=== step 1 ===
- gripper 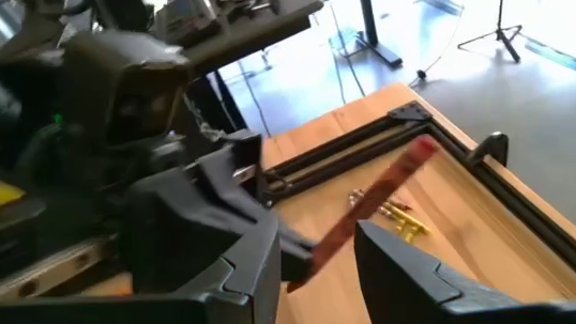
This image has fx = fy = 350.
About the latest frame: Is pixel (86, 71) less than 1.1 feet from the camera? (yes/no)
yes

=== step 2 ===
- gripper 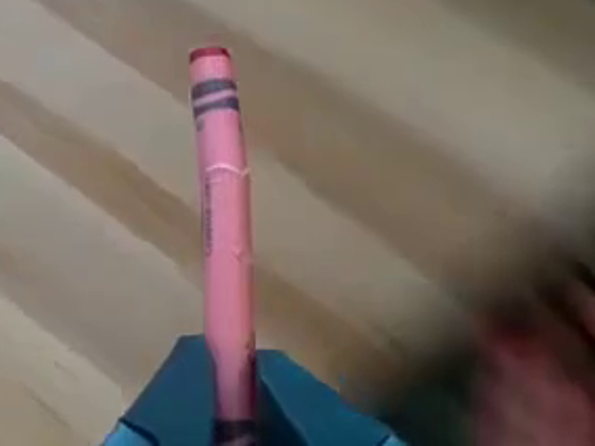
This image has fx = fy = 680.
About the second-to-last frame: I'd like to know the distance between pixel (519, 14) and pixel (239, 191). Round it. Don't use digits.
nine feet

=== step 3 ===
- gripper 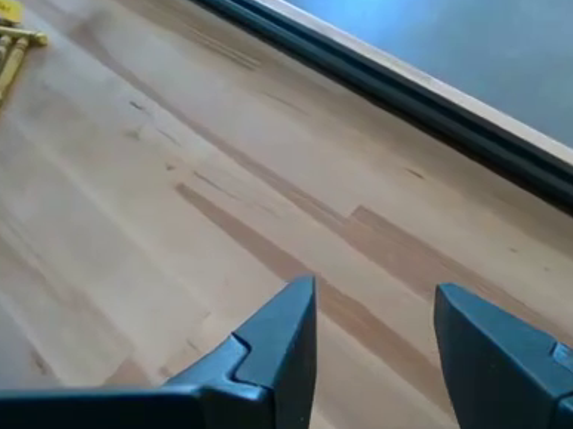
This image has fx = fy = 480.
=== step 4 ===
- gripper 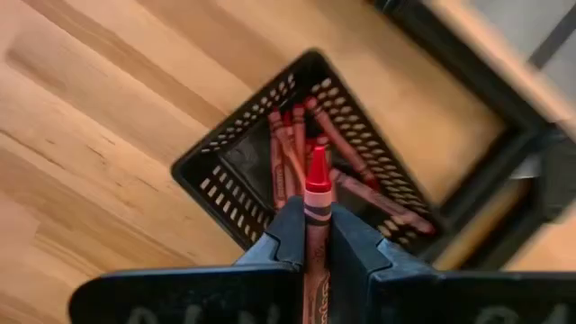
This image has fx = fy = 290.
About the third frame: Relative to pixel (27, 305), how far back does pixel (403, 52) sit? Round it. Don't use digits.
four feet

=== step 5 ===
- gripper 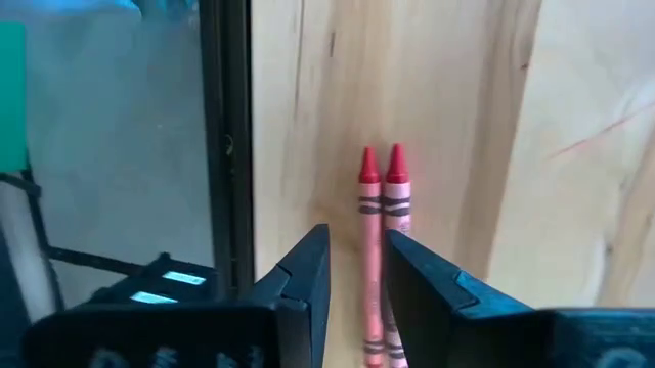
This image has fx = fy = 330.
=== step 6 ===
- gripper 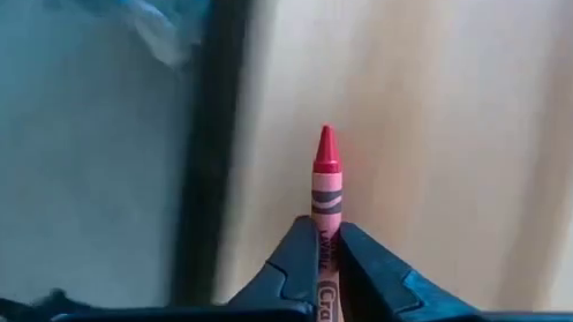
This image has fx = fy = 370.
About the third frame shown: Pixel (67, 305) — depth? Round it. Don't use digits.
one foot

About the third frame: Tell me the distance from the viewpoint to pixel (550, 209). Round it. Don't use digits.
one foot

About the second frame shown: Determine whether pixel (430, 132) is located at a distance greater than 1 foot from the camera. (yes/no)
no

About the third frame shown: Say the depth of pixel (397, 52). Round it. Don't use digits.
five feet

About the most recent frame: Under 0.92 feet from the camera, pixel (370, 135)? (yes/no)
yes

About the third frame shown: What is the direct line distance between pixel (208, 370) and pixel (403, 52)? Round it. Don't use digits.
five feet

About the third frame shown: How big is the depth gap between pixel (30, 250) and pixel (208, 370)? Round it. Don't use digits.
one foot

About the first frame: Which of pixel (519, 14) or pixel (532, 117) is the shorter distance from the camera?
pixel (532, 117)

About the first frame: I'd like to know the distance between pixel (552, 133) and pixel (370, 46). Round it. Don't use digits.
five feet

